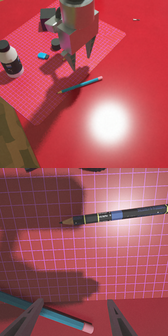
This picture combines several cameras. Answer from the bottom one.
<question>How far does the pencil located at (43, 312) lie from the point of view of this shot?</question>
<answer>The depth of the pencil located at (43, 312) is 13.2 centimeters.</answer>
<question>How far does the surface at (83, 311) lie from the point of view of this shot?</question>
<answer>The depth of the surface at (83, 311) is 14.3 centimeters.</answer>
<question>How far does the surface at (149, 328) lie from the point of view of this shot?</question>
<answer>The depth of the surface at (149, 328) is 14.9 centimeters.</answer>
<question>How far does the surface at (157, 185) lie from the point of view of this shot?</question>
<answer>The depth of the surface at (157, 185) is 9.9 centimeters.</answer>
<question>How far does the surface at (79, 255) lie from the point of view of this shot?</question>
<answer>The depth of the surface at (79, 255) is 12.0 centimeters.</answer>
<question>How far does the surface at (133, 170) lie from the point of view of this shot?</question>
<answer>The depth of the surface at (133, 170) is 9.6 centimeters.</answer>
